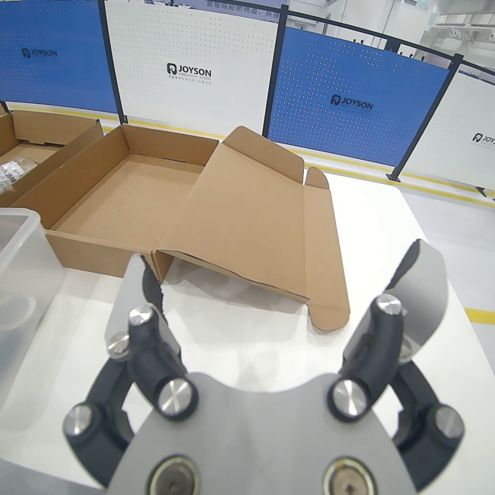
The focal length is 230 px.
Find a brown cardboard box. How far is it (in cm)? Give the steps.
Position in the image: (243, 216)
Endpoints: (54, 172), (337, 241)
Span in the image = √((337 - 54)² + (241 - 172)²) = 291 px
Physical span ≈ 47.9 cm
Depth = focal length × physical span / span in the image = 230 × 47.9 / 291 = 37.9 cm
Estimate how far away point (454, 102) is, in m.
1.937
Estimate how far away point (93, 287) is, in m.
0.289
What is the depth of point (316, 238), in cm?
41.2
